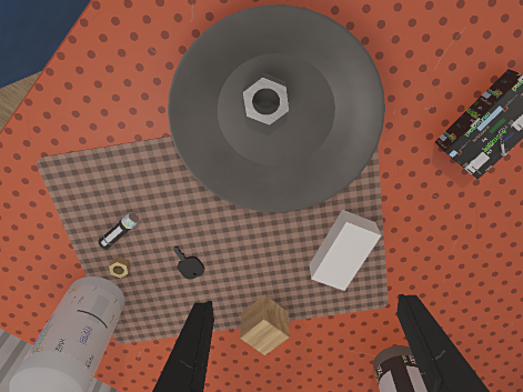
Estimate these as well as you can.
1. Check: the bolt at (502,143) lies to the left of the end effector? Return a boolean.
False
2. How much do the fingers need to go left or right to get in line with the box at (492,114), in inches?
Looks like 7.6 in to the right.
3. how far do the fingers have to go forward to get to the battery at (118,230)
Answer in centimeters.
Roughly 26.2 cm.
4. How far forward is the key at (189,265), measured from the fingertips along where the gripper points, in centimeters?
Approx. 27.3 cm.
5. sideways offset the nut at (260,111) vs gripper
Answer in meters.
Roughly 0.018 m to the left for the nut at (260,111).
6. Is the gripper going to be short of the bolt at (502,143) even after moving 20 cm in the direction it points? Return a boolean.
True
